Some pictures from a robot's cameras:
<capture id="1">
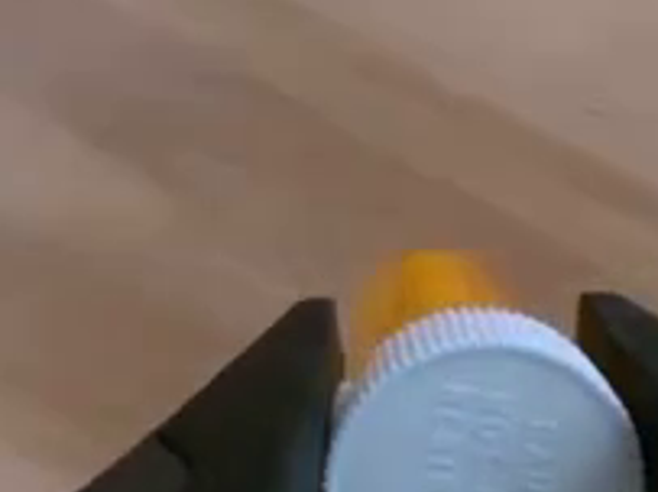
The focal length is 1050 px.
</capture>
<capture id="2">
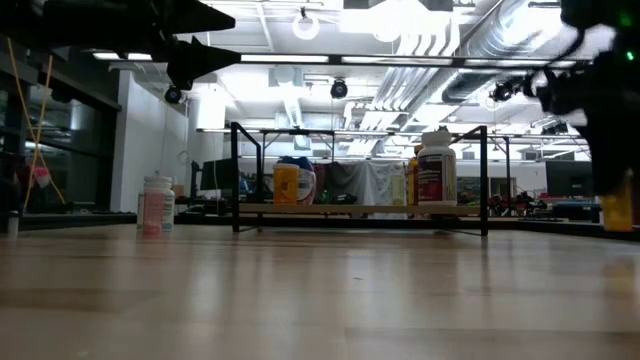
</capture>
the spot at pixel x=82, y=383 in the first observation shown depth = 165 mm
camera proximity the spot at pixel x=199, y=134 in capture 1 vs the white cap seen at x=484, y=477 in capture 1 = The white cap seen at x=484, y=477 in capture 1
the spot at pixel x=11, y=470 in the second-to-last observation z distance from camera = 168 mm
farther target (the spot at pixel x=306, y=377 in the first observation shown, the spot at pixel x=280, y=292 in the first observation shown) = The spot at pixel x=280, y=292 in the first observation shown
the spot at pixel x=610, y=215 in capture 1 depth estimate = 153 mm
